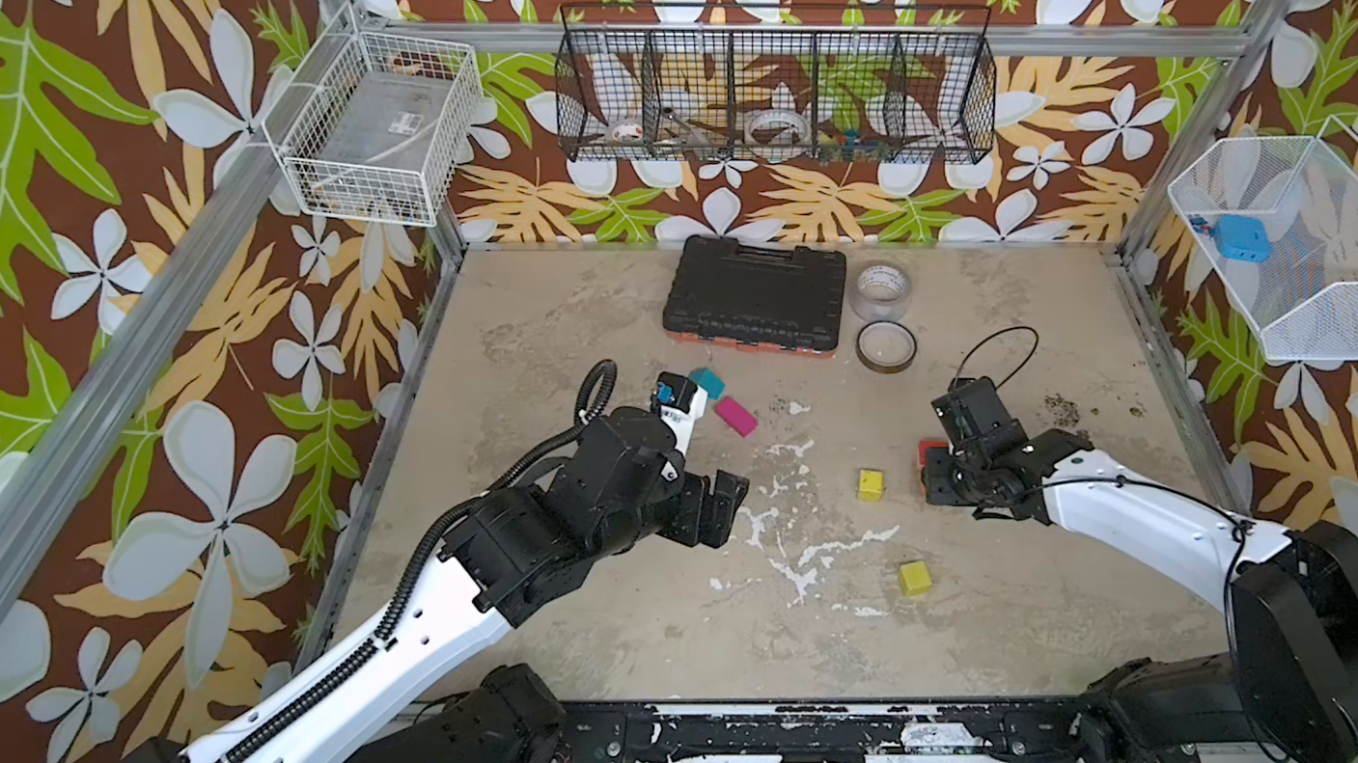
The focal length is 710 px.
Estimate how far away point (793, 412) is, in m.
1.022
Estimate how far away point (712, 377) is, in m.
1.068
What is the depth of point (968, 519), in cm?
92.8
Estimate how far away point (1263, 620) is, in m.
0.433
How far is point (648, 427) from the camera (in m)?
0.553
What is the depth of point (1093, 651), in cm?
82.3
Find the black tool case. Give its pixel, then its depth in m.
(722, 290), 1.110 m
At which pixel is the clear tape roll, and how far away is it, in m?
(880, 290), 1.165 m
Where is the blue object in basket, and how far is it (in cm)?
(1244, 238), 87.2 cm
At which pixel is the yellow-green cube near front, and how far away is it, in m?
(916, 579), 0.850 m
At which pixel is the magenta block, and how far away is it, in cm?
(740, 420), 101.0 cm
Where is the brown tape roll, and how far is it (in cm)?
(874, 368), 107.0 cm
